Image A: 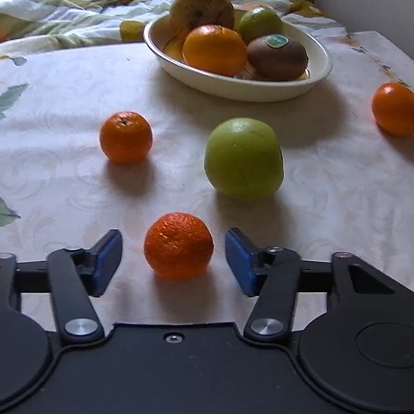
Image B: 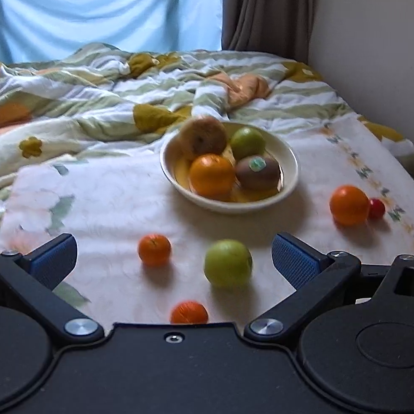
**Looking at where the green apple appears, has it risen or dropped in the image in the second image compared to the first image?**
dropped

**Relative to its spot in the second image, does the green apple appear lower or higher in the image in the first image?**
higher

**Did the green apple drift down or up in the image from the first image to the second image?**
down

